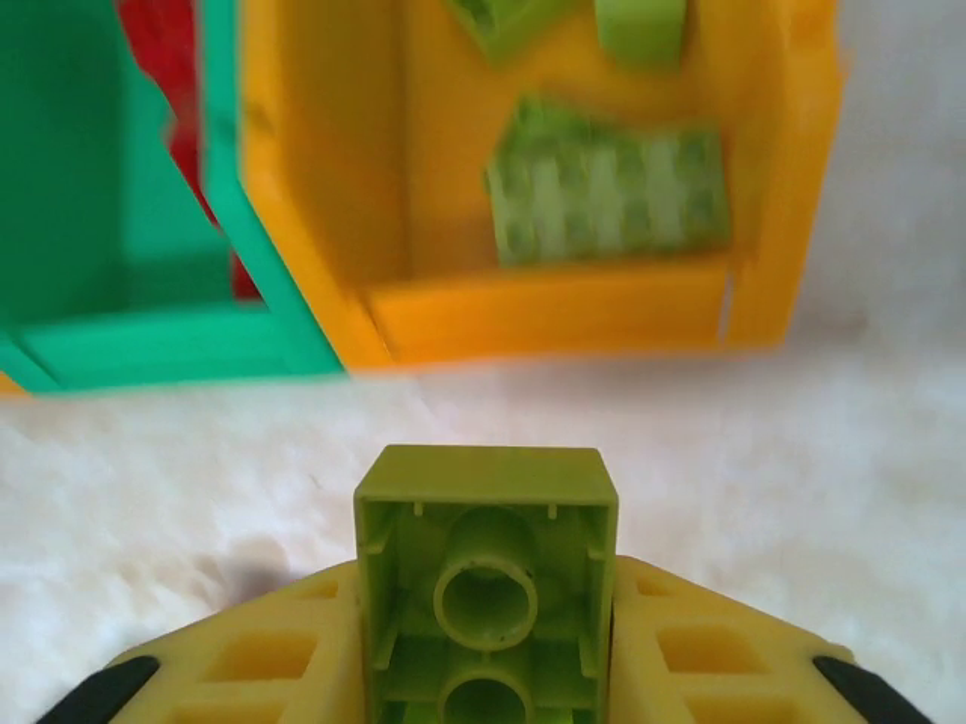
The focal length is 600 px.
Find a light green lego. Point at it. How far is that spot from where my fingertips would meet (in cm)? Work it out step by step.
Where the fingertips would meet: at (487, 592), depth ≈ 9.3 cm
Light green lego: at (639, 30), depth ≈ 16.9 cm
Ahead = object depth − fingertip depth = 16.9 − 9.3 = 7.6 cm
Right of the fingertips ≈ 4.4 cm
Down from the fingertips ≈ -13.2 cm
Total distance = √(ahead² + right² + down²) = √(7.6² + 4.4² + (-13.2)²) = 15.9 cm
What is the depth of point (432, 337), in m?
0.165
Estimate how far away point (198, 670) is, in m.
0.060
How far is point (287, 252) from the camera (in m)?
0.144
